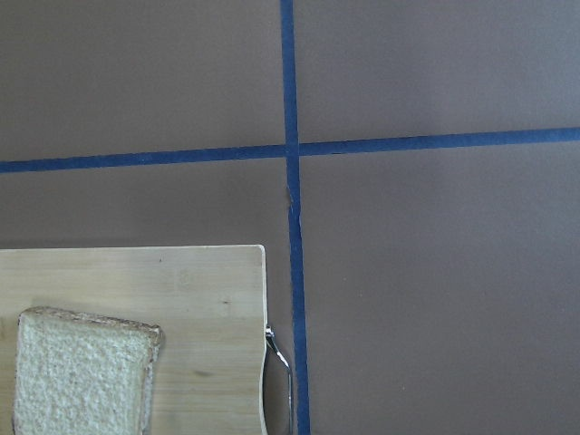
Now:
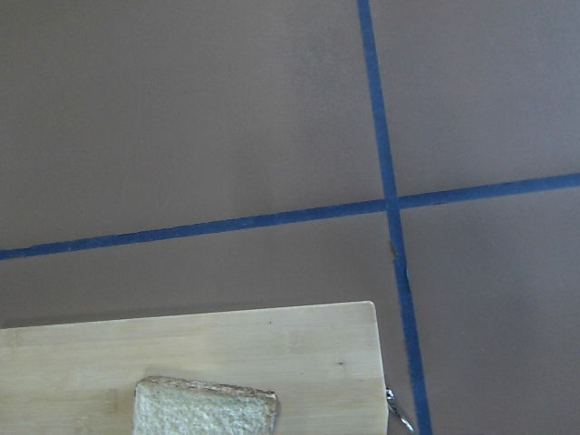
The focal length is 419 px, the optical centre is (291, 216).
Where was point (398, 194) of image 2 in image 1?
[299, 140]
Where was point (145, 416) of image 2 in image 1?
[29, 344]
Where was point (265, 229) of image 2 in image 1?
[163, 166]
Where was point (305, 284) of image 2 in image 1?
[200, 224]
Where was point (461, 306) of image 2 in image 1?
[347, 255]
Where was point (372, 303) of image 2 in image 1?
[261, 246]
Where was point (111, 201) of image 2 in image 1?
[1, 125]
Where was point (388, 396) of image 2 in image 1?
[267, 334]
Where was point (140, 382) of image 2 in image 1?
[23, 312]
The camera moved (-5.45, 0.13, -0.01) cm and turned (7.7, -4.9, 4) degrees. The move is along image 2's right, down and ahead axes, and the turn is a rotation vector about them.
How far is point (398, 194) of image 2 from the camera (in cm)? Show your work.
Match in image 1: (299, 140)
Lens distortion: small
With the camera's turn undone = (299, 140) rotated by (-7.7, 4.9, -4) degrees = (331, 195)
Shift in x = 331 − 398 = -67 px
Pixels from centre = 331 − 291 = 40 px
Depth = (focal length × move right − pixels from centre × move ahead) / shift = (419 × (-5.45) − 40 × (-0.01)) / (-67) = (-2283.55 − (-0.4)) / (-67) = -2283.15 / (-67) = 34.1 cm
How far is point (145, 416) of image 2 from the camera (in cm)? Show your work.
Match in image 1: (29, 344)
Lens distortion: small
With the camera's turn undone = (29, 344) rotated by (-7.7, 4.9, -4) degrees = (75, 418)
Shift in x = 75 − 145 = -70 px
Pixels from centre = 75 − 291 = -216 px
Depth = (focal length × move right − pixels from centre × move ahead) / shift = (419 × (-5.45) − (-216) × (-0.01)) / (-70) = (-2283.55 − 2.16) / (-70) = -2285.71 / (-70) = 32.7 cm
